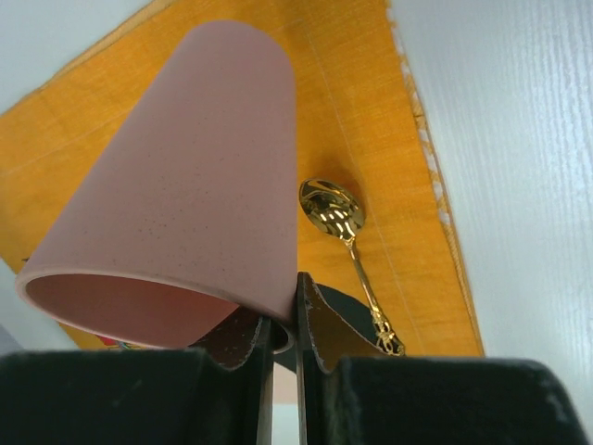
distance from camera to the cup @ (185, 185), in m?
Approximately 0.104 m.
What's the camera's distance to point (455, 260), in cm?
Approximately 26.7 cm.
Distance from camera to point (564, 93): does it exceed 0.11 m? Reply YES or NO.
YES.
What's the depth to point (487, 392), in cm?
Approximately 3.2 cm.
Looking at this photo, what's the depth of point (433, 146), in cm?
Approximately 23.3 cm.
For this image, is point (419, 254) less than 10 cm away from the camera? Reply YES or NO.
NO.
